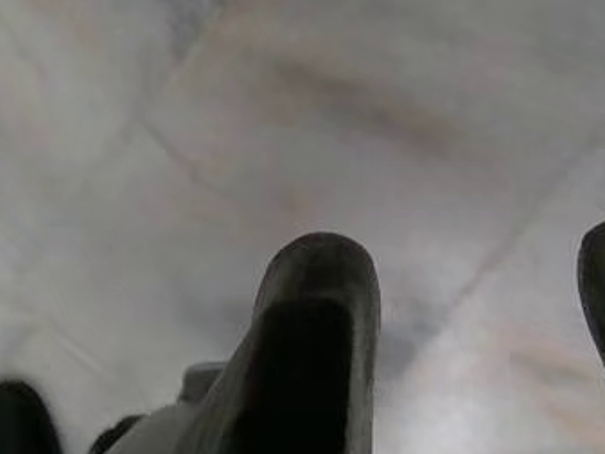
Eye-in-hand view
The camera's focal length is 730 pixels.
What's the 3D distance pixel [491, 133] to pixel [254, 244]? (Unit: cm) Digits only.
22.5
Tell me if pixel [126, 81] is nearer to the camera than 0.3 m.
nope
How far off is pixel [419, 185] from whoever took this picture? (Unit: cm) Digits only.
61.5
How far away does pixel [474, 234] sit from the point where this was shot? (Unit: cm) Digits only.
61.0
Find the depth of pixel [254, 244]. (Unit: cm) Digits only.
63.7
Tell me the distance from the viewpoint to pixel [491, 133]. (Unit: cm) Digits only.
60.6
